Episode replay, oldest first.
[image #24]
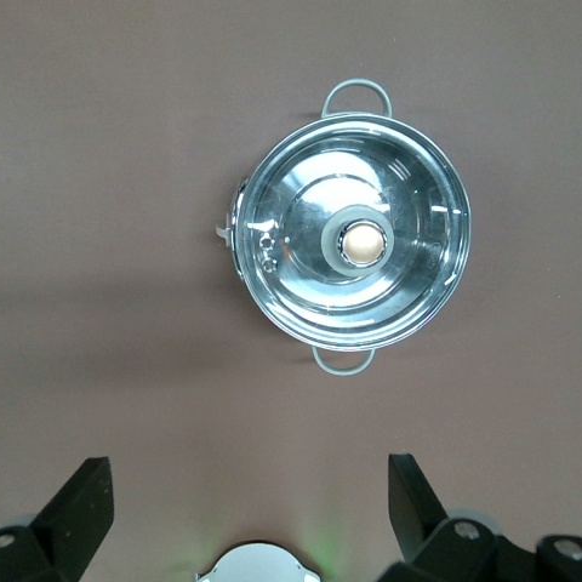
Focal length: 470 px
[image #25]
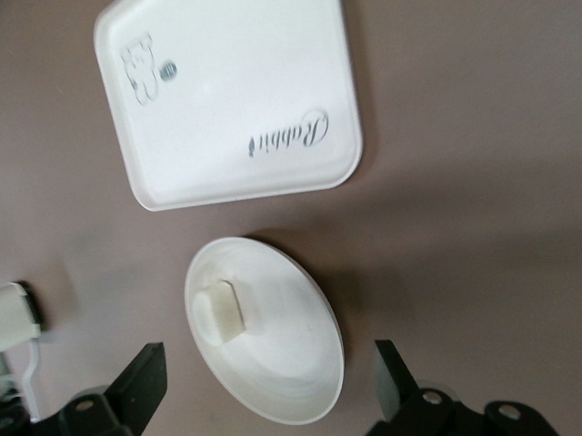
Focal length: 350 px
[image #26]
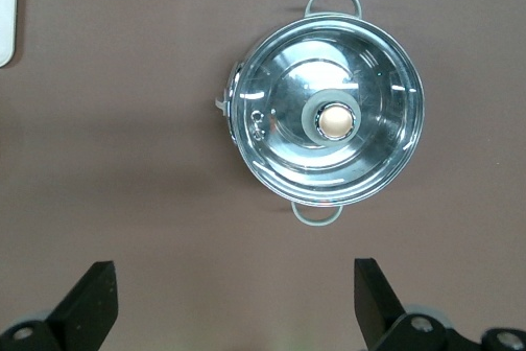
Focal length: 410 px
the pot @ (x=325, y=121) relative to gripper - 3.3 inches to the right, 0.9 inches up, 11.6 inches forward
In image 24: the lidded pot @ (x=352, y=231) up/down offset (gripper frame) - 3.3 inches up
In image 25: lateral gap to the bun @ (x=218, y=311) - 2.5 inches to the left
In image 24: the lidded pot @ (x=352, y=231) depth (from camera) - 16.8 inches
